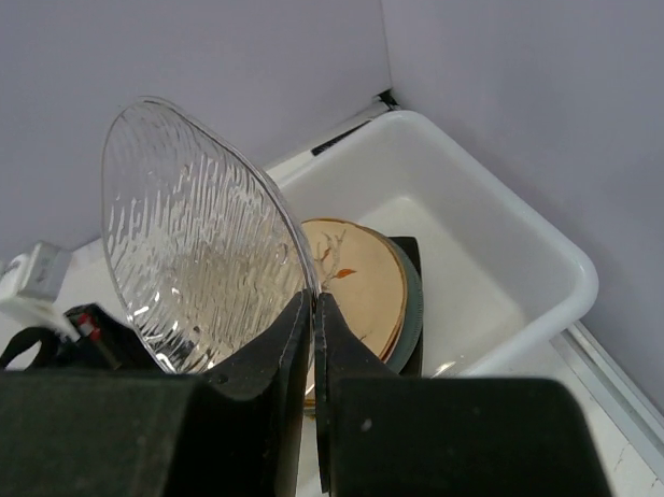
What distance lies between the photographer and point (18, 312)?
11.38 inches

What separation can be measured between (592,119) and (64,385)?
414mm

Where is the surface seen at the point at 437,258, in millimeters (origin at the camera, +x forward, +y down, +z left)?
(531, 13, -133)

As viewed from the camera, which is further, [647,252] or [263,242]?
[647,252]

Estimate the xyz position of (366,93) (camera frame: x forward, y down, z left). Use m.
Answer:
(0.704, -0.258, -0.057)

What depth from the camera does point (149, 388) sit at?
0.121 feet

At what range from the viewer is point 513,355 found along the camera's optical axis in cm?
34.1

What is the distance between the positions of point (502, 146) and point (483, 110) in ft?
0.16

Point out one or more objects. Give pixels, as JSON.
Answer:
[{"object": "glass plate", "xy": [193, 240]}]

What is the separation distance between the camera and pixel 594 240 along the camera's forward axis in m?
0.41

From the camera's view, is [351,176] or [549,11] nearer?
[549,11]

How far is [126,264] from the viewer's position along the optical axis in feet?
0.70

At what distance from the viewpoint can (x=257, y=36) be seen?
22.04 inches

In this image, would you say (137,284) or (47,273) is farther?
(47,273)

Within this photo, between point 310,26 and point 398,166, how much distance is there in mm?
233

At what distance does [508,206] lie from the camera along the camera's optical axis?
0.41 meters

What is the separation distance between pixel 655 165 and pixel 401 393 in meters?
0.38

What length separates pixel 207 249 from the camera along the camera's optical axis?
0.642ft
